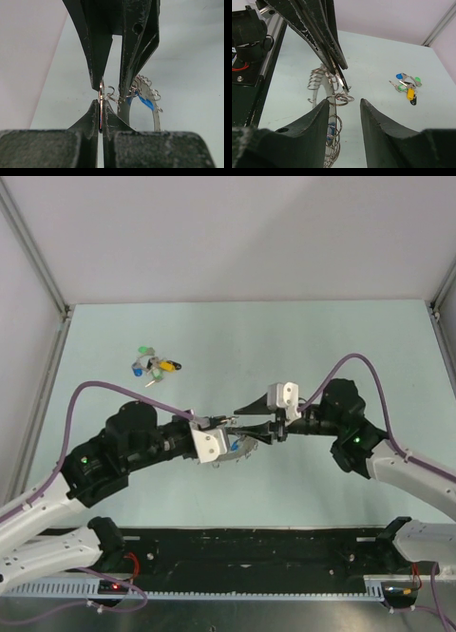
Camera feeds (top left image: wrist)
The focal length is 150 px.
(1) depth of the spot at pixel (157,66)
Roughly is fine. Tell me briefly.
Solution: The distance between the lens and the spot at pixel (157,66) is 43 centimetres.
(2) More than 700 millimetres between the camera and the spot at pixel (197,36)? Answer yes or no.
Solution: no
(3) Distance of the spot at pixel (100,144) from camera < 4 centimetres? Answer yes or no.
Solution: no
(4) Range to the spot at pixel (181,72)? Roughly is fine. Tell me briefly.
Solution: The spot at pixel (181,72) has a depth from the camera of 39 centimetres.
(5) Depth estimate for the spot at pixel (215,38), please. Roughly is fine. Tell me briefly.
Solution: The range from the camera to the spot at pixel (215,38) is 37 centimetres.
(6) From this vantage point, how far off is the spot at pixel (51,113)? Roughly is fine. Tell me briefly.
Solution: The distance from the camera to the spot at pixel (51,113) is 61 centimetres.
